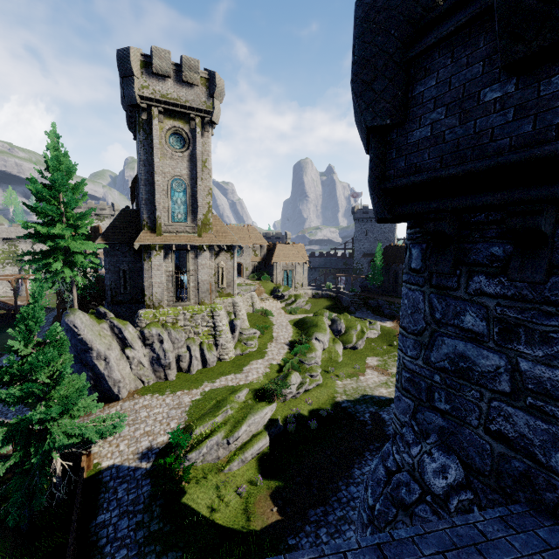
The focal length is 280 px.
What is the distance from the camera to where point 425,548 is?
2803mm

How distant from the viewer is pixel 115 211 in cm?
7175

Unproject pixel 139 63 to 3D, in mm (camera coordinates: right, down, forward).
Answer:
(-10635, -16399, 21203)

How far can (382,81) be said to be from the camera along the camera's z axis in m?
4.05

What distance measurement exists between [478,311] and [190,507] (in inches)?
627

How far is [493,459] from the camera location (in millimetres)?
3666

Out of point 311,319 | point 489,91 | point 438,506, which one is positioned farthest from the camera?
point 311,319

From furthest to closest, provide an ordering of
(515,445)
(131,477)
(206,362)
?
(206,362) → (131,477) → (515,445)

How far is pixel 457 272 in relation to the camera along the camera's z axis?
3.97 metres

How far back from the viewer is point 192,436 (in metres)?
16.2

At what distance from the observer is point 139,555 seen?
11.7 metres

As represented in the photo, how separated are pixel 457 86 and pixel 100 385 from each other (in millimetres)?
24657

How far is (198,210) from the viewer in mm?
24609

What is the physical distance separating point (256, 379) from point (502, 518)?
2127cm

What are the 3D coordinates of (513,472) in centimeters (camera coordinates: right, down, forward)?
(290, 240, 347)

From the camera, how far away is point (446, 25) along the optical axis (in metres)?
3.42

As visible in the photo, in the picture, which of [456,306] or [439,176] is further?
[456,306]

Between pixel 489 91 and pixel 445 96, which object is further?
pixel 445 96

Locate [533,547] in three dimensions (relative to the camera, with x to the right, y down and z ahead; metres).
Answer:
(2.57, 2.71, 2.83)

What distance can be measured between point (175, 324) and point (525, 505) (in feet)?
80.6

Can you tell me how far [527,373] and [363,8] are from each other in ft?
17.5

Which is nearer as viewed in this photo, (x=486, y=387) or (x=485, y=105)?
(x=485, y=105)

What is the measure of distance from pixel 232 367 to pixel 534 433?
926 inches
